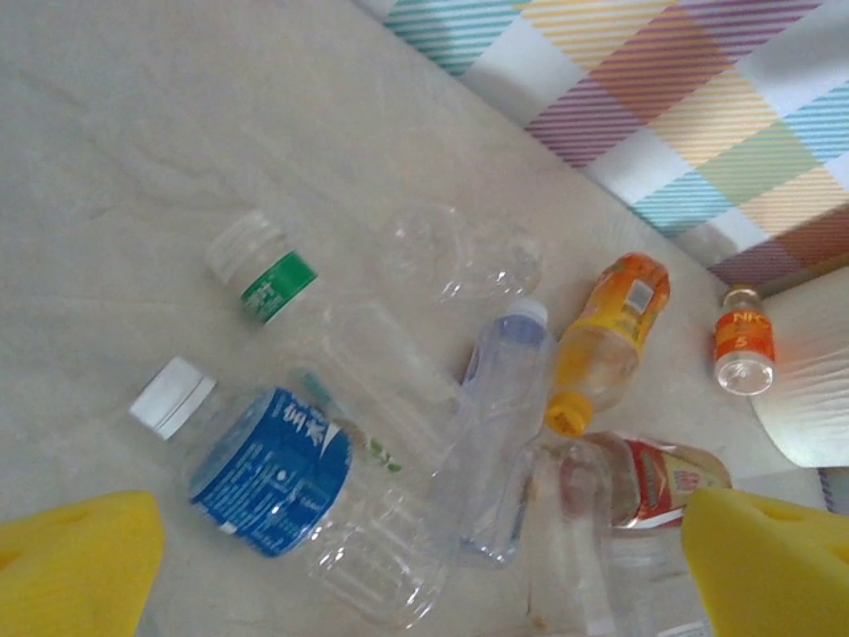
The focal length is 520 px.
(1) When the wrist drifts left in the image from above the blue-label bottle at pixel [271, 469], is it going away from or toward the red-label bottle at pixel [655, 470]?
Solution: Away from.
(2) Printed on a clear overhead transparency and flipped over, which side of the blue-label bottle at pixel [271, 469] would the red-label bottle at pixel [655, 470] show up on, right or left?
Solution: Left.
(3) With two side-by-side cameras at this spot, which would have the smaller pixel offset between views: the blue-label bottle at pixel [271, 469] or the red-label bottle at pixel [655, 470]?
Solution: The red-label bottle.
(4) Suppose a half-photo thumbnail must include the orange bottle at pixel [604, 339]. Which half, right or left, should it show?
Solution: Right.
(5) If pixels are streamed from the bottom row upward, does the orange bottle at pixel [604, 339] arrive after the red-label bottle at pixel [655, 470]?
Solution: Yes.
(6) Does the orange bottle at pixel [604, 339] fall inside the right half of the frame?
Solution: Yes.
